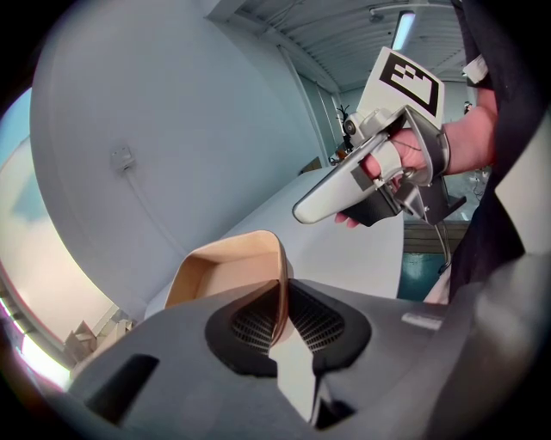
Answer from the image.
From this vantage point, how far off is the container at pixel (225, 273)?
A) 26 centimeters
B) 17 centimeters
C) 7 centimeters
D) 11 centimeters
B)
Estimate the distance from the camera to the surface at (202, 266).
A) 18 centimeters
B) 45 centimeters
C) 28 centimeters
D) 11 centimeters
A)
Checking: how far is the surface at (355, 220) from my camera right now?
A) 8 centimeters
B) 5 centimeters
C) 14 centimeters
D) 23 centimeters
C)
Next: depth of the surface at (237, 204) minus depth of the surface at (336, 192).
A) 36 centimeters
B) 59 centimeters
B)
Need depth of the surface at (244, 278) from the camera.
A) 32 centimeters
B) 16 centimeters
B)
